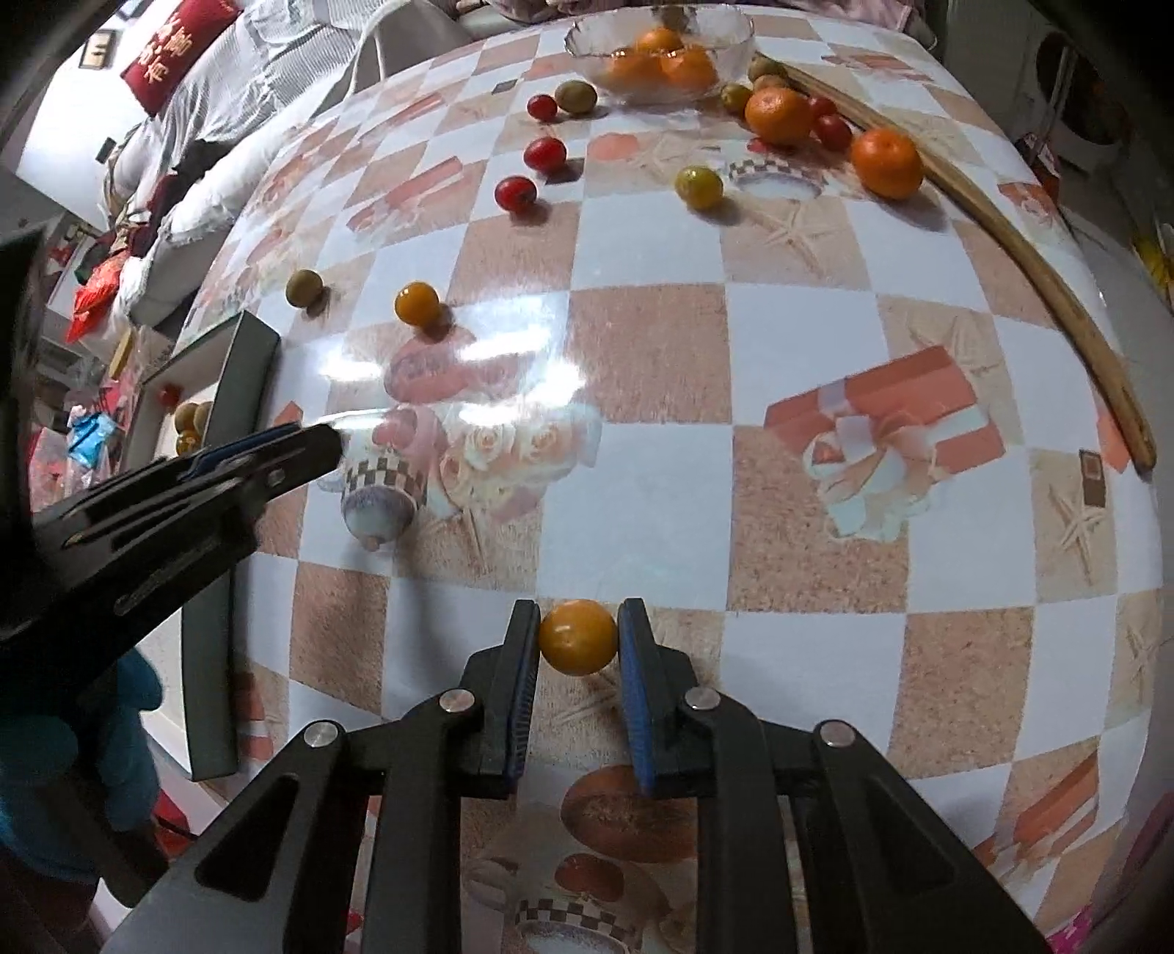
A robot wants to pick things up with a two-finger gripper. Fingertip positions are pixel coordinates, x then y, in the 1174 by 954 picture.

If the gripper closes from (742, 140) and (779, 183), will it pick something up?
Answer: No

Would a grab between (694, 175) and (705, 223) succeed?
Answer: Yes

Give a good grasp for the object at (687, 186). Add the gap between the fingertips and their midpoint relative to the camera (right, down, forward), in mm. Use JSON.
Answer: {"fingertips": [[642, 222], [755, 177]], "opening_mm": 66, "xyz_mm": [59, -142, 170]}

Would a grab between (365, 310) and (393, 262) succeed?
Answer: No

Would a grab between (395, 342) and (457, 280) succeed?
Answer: Yes

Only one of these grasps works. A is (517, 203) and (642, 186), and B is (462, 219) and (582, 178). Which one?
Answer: B

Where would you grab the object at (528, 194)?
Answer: [[491, 210], [550, 196]]

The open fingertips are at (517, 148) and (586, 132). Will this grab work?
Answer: No

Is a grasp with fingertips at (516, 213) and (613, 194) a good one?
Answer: No

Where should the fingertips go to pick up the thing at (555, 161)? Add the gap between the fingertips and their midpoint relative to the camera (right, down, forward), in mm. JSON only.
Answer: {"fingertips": [[512, 170], [586, 153]], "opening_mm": 44, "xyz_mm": [-16, -193, 203]}

